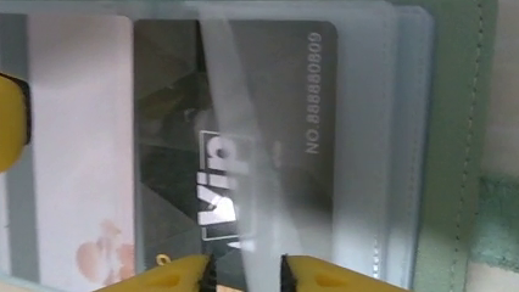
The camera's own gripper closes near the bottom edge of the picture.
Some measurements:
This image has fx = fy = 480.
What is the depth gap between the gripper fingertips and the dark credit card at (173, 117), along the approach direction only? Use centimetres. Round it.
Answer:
4 cm
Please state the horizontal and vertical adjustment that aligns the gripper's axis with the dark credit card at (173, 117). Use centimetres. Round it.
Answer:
2 cm left, 1 cm up
